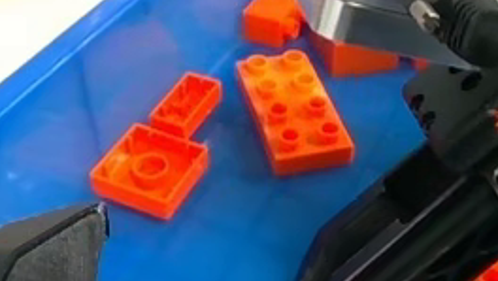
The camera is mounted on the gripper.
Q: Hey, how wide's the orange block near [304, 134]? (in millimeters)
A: 29 mm
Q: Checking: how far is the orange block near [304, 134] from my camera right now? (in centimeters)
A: 27.6 cm
